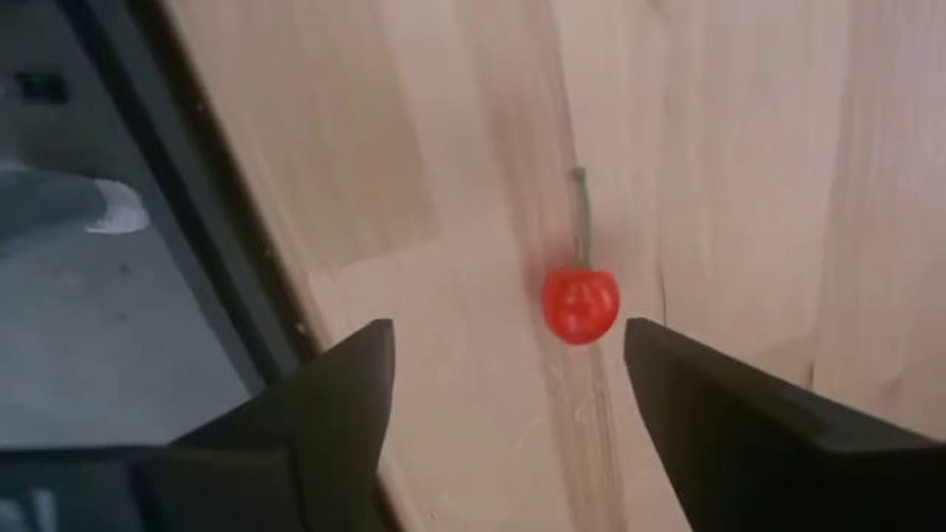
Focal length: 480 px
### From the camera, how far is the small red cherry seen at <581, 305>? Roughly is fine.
~16cm.

